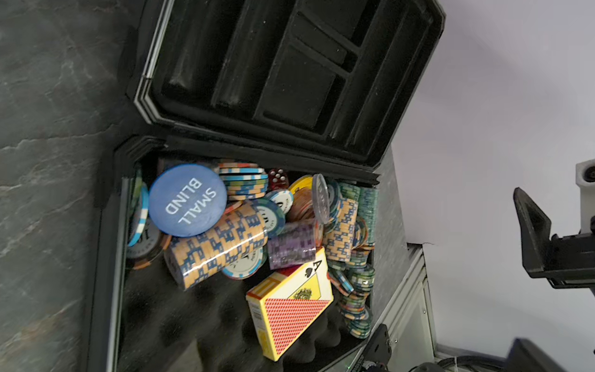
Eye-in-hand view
Given the surface at 185,31 and the surface at 533,272, the farther one from the lens is the surface at 533,272.
From the viewpoint of this photo, the surface at 289,167 is 292mm away.
Depth-wise, the surface at 307,214 exceeds the surface at 100,199 by 75mm.
